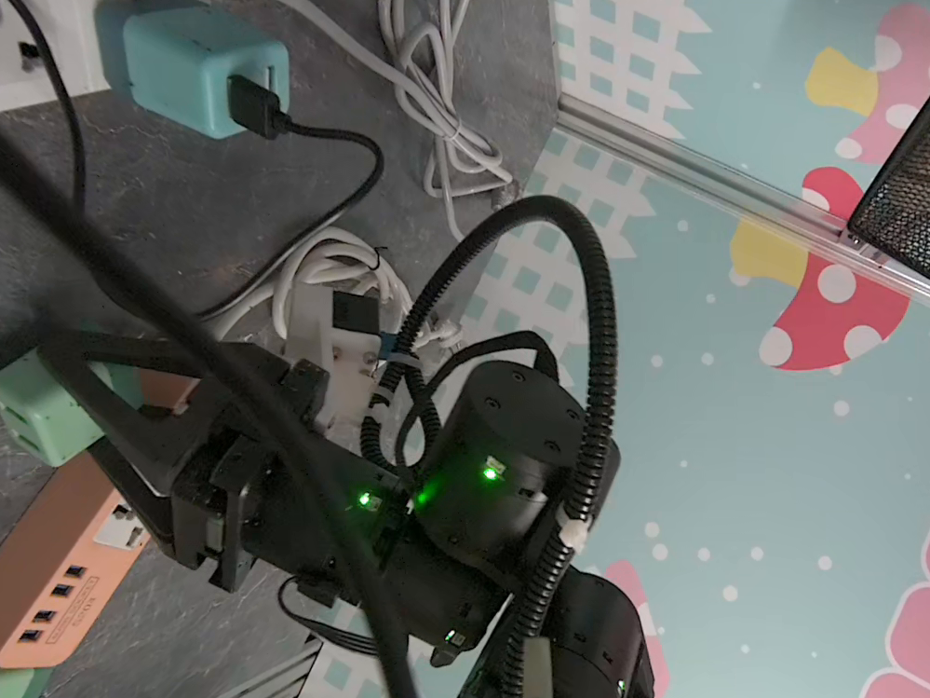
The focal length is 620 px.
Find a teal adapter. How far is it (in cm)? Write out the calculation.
Location: (177, 45)
Opposite edges: (167, 116), (215, 4)
Size in pixels = √((215 - 167)² + (116 - 4)²) = 122 px
True size ≈ 4.3 cm
Distance = focal length · true size / size in pixels = 620 · 4.3 / 122 = 21.9 cm
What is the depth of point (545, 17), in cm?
62.7
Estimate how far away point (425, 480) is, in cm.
22.3
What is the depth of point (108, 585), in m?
0.326
